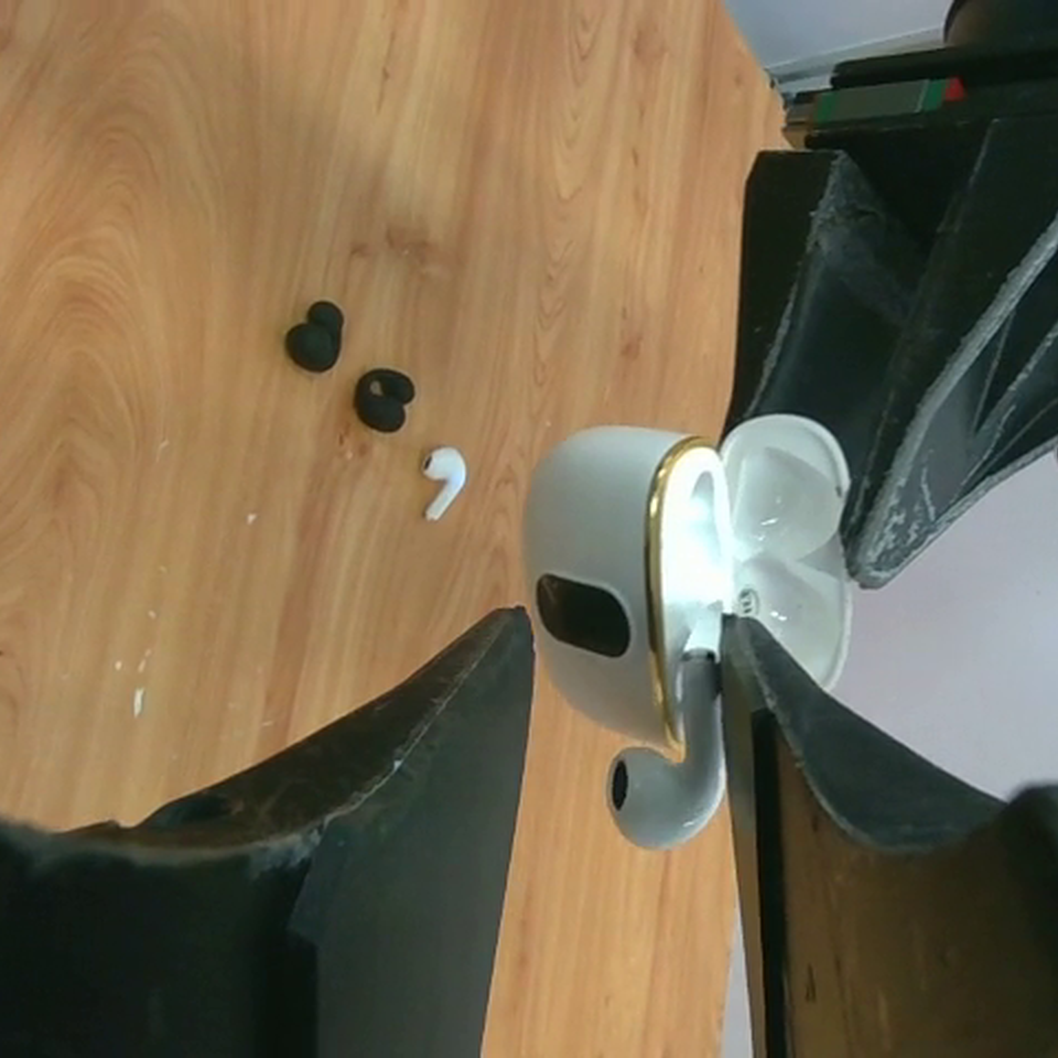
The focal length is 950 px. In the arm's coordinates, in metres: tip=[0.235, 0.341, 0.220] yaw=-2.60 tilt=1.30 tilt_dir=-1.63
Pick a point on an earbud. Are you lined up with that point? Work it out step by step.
Earbud: at (662, 794)
Going straight down, the gripper lands at: (625, 637)
Offset right in the image ~ 0.002 m
Offset up in the image ~ -0.024 m
Image right, in the arm's axes = (cos(yaw), sin(yaw)) = (cos(-2.60), sin(-2.60)) = (-0.857, -0.516)
Image up, in the arm's axes = (-sin(yaw), cos(yaw)) = (0.516, -0.857)
Move = offset right * image right + offset up * image up = 0.002 * (-0.857, -0.516) + (-0.024) * (0.516, -0.857) = (-0.014, 0.020) m
Goal = tip + move = (0.235, 0.341) + (-0.014, 0.020) = (0.221, 0.361) m
Distance to move = sqrt((-0.014)**2 + 0.020**2) = 0.024 m
Lined up (within 0.02 m)? 0.024 >= 0.02, so no
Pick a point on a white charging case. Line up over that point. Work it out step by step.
White charging case: at (682, 530)
Going straight down, the gripper lands at: (625, 637)
Offset right in the image ~ -0.004 m
Offset up in the image ~ 0.016 m
Image right, in the arm's axes = (cos(yaw), sin(yaw)) = (cos(-2.60), sin(-2.60)) = (-0.857, -0.516)
Image up, in the arm's axes = (-sin(yaw), cos(yaw)) = (0.516, -0.857)
Move = offset right * image right + offset up * image up = -0.004 * (-0.857, -0.516) + 0.016 * (0.516, -0.857) = (0.012, -0.012) m
Goal = tip + move = (0.235, 0.341) + (0.012, -0.012) = (0.247, 0.329) m
Distance to move = sqrt(0.012**2 + (-0.012)**2) = 0.017 m
Lined up to begin with (within 0.02 m)? 0.017 < 0.02, so yes
